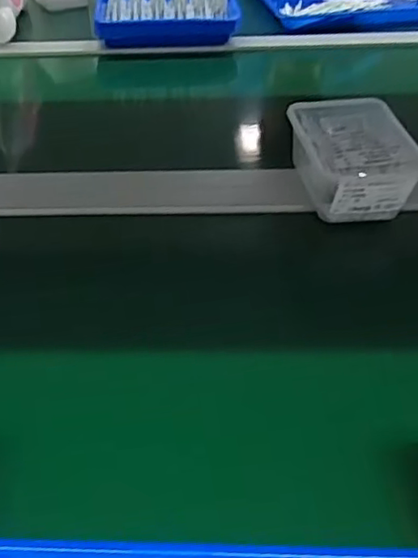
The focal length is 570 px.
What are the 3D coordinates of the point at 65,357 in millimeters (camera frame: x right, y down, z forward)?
(-194, 106, 738)

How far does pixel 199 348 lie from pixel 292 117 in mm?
309

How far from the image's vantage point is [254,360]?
0.77 metres

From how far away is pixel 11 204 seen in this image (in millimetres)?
753

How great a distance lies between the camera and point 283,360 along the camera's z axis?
0.77m

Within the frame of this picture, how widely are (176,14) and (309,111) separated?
450 mm

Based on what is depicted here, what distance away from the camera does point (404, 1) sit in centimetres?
128.6

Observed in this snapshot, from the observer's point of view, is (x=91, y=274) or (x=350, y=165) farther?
(x=91, y=274)

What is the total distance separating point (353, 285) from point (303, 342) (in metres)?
0.09

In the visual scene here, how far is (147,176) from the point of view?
0.79 metres

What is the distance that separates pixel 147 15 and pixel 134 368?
648 mm

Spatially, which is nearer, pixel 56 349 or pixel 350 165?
pixel 350 165

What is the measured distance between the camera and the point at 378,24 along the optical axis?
3.756 feet

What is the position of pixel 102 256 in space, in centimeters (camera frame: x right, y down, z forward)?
(-14.9, -2.7, 77.8)

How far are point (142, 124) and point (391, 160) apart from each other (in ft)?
1.99

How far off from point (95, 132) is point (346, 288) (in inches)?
25.07

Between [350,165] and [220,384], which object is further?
[220,384]

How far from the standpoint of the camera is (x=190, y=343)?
30.90 inches

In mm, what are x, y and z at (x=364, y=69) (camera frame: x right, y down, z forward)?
(388, -535, 1655)

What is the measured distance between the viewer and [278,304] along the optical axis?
77.3 cm

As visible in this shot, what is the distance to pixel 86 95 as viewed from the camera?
112.6 centimetres
